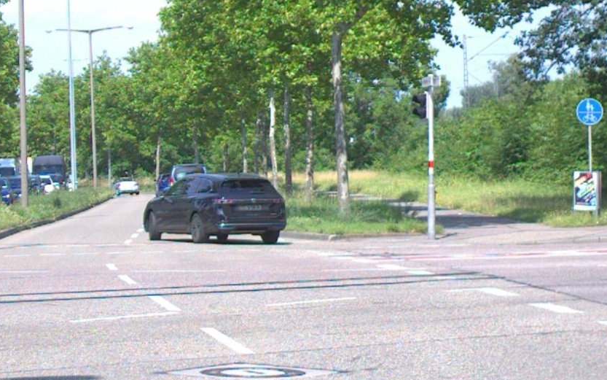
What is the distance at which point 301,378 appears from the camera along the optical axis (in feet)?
55.2

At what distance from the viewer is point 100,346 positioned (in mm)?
19540

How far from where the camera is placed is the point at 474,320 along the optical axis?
22.5 meters

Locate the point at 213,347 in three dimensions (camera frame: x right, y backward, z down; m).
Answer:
(-0.70, -19.30, 1.21)

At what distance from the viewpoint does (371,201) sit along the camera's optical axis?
59.7m

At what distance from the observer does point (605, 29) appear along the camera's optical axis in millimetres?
66158

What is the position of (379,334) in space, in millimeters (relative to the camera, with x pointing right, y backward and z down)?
(623, -20527, 1175)

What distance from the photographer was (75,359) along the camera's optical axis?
59.9 ft

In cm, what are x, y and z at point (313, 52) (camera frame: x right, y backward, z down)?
(30, -7682, -417)

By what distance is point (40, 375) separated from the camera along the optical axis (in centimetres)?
1678

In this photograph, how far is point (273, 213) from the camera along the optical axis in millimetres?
51394

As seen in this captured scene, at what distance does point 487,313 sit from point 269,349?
506cm

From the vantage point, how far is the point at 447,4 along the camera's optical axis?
187 feet
